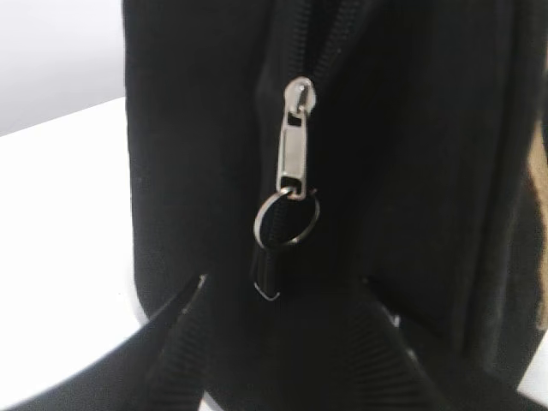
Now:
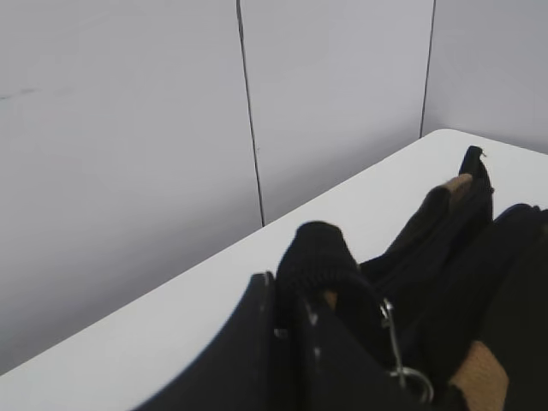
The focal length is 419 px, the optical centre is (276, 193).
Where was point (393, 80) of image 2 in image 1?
out of view
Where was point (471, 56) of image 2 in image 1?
out of view
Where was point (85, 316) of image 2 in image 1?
out of view
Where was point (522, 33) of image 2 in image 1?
out of view
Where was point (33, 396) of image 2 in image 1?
out of view
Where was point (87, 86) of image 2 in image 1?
out of view
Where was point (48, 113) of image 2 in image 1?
out of view
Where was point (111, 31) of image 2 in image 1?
out of view
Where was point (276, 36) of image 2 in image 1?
out of view
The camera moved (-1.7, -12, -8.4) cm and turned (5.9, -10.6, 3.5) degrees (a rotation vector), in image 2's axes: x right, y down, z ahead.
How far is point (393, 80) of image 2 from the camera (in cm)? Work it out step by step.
In image 1: out of view, so can't triangulate
Depth ~ 84.4 cm
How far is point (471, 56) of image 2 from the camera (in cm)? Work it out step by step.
In image 1: out of view, so can't triangulate
Depth ~ 82.1 cm
